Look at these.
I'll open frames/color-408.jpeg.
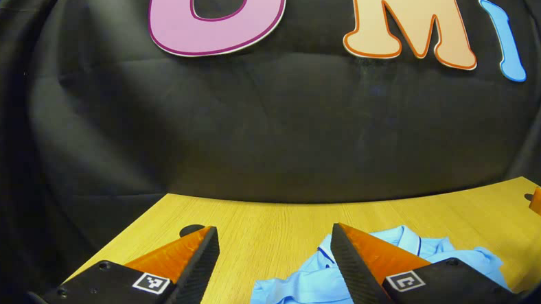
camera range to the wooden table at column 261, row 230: 14.0 inches
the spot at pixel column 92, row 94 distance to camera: 14.7 inches
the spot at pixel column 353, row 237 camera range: 4.7 inches
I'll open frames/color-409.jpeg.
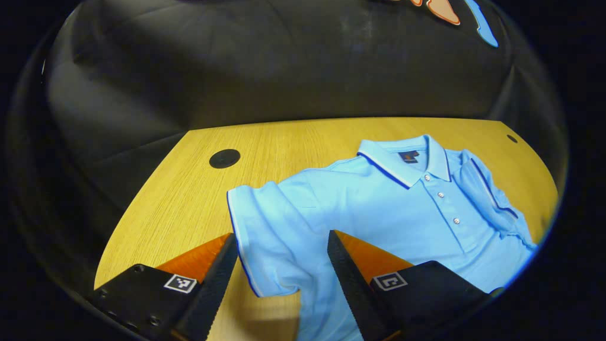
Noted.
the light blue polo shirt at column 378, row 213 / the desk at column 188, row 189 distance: 9.6 inches
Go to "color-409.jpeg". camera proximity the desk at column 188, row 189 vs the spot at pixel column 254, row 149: the desk at column 188, row 189
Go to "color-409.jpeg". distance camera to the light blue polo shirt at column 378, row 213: 7.7 inches
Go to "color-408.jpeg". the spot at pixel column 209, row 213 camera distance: 15.9 inches
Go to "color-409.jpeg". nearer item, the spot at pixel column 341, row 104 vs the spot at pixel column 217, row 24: the spot at pixel column 217, row 24
